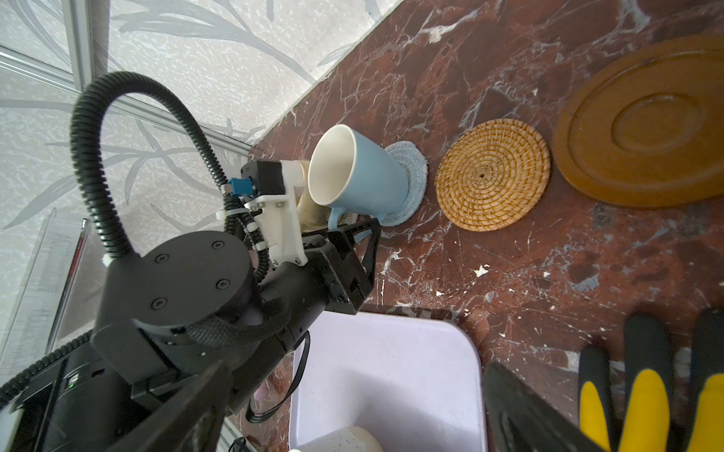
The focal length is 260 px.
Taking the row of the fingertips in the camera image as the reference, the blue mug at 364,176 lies above it.
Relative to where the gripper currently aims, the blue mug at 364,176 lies 15mm right and 16mm up.
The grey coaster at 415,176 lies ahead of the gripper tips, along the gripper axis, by 248mm.
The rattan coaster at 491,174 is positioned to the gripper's right.
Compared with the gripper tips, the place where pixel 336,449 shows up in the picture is lower.
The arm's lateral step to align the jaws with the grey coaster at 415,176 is 82mm right.
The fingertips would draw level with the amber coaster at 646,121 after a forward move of 125mm.
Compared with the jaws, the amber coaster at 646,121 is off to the right.
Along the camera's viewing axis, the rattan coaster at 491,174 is 251mm out.
